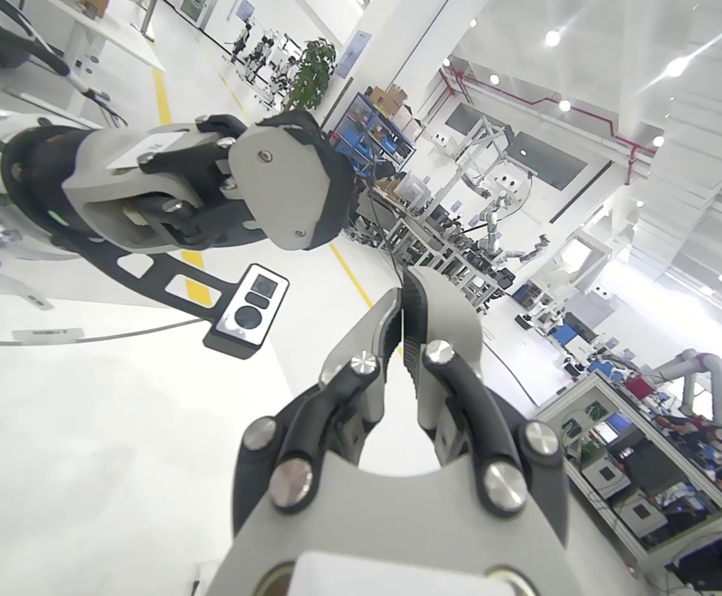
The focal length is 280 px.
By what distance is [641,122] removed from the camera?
12.757 ft

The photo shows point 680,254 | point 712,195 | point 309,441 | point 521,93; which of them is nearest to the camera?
point 309,441

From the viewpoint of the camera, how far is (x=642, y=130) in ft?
13.074

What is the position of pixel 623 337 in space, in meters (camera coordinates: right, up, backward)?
(5.453, -0.837, -5.123)

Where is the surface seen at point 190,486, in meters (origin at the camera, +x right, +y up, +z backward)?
(-0.206, -0.232, -0.394)

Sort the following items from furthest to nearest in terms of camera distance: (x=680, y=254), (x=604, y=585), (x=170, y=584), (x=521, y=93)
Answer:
(x=521, y=93), (x=680, y=254), (x=604, y=585), (x=170, y=584)

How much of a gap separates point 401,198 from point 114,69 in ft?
10.638

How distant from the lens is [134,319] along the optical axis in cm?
51.2

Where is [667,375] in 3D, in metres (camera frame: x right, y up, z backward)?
(2.856, -0.728, -2.255)

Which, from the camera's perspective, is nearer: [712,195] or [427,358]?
[427,358]

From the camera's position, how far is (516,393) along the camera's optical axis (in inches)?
130.85

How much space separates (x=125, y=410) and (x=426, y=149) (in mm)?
6663

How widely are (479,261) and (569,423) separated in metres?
2.260

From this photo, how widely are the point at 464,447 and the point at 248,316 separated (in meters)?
0.185

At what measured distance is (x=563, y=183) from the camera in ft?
18.408

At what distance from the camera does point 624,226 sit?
5.479 meters

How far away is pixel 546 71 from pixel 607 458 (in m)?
6.281

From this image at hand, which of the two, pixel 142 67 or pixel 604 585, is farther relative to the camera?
pixel 142 67

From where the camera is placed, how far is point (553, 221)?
18.879ft

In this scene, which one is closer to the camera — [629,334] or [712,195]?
[712,195]

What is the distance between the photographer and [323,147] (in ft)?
0.401

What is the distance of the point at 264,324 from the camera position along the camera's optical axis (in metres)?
0.222

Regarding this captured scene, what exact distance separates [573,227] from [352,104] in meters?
5.260
